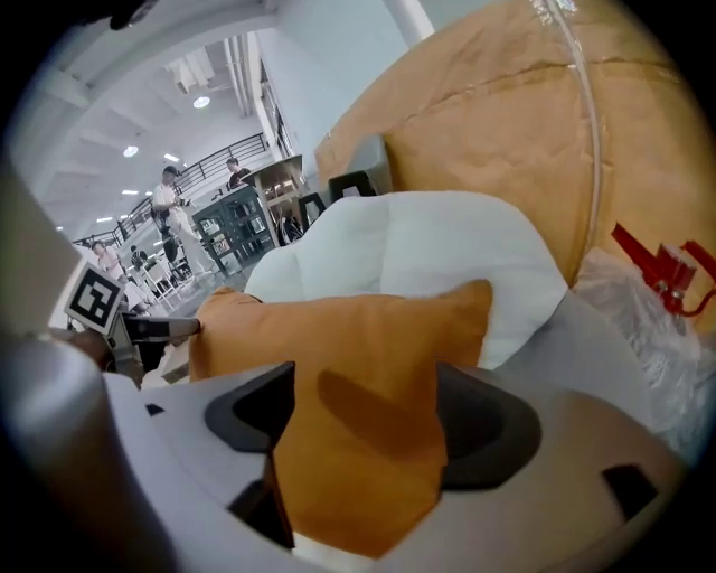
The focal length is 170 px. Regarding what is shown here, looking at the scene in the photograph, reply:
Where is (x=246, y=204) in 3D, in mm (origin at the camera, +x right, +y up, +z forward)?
(-1419, 981, 1767)

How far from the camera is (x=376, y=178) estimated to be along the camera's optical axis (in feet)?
1.49

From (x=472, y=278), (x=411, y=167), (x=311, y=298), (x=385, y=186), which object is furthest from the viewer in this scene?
(x=411, y=167)

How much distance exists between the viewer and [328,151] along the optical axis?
99.1 centimetres

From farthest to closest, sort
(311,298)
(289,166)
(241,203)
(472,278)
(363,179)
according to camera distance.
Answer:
(241,203), (289,166), (363,179), (311,298), (472,278)

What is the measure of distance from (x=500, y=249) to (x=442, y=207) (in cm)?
8.6

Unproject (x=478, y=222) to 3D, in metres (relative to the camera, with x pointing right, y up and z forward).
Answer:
(0.132, 0.067, 0.160)

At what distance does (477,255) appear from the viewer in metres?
0.16

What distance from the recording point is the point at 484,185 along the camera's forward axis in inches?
14.26

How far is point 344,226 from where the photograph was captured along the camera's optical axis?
28.4 cm

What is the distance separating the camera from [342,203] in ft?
0.99

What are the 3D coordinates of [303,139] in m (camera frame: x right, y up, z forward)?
(-0.617, 1.569, 1.467)

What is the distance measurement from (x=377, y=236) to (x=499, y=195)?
1.271 feet

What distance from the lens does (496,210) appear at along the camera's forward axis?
149 mm

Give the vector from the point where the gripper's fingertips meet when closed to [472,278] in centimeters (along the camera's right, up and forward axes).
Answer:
(13.0, 5.8, 5.8)

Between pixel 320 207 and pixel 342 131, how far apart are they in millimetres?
466

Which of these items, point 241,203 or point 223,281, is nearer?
point 223,281

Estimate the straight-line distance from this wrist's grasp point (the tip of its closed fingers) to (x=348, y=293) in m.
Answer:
0.19

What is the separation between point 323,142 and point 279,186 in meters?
1.53

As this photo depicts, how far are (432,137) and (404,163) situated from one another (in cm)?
16.7

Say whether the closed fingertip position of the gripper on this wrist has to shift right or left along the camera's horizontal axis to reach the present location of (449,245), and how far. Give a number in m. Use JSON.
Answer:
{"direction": "right", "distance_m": 0.111}

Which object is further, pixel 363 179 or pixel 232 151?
pixel 232 151

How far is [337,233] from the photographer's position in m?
0.29

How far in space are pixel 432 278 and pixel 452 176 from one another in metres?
0.45

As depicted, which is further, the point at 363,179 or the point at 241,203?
the point at 241,203

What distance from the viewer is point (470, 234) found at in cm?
16.5
